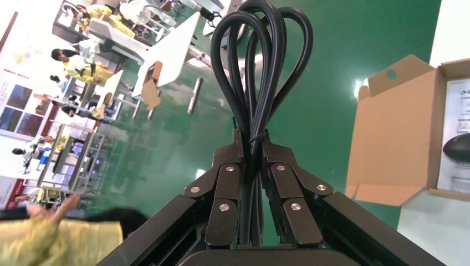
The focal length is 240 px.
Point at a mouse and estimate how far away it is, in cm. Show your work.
Pixel: (456, 148)
Endpoints: (456, 136), (456, 160)
Apparent size = 160 - 136 = 24 px
Actual size: about 4.3 cm
Distance from the camera = focal length * actual size / apparent size = 240 * 4.3 / 24 = 43.0 cm
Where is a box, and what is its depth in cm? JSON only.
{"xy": [393, 138], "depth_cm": 50.7}
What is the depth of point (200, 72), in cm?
314.4
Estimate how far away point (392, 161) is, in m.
0.496
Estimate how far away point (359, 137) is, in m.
0.631
